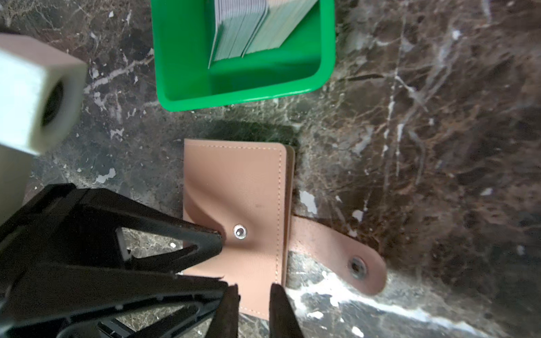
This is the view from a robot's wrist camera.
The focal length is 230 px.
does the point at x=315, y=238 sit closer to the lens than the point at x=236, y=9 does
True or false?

False.

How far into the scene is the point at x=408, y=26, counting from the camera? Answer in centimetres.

Estimated at 11.8 centimetres.

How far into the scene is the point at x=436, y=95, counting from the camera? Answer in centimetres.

11.7 centimetres or so.

